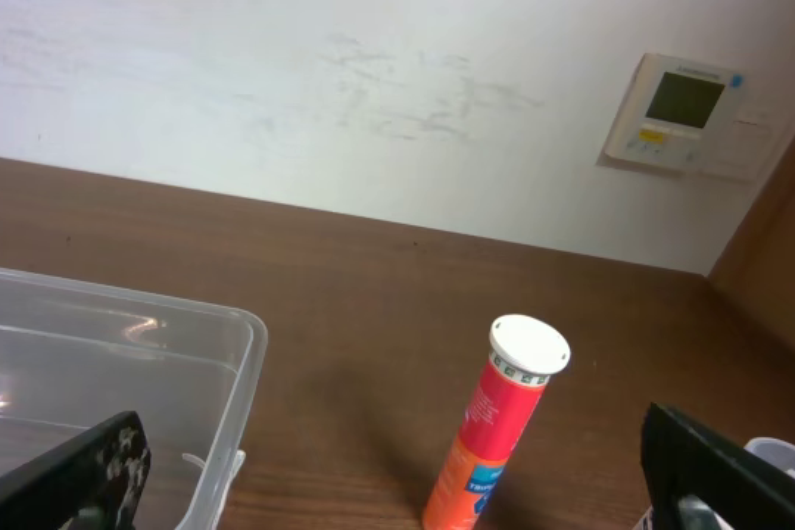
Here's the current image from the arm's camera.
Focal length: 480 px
Viewed in portrait after a clockwise quarter-turn, does the white cap @ column 529, row 343 lie toward the top or bottom? Bottom.
Sweeping your eyes across from the left edge, would the white cap @ column 529, row 343 be seen before or after the midpoint? After.
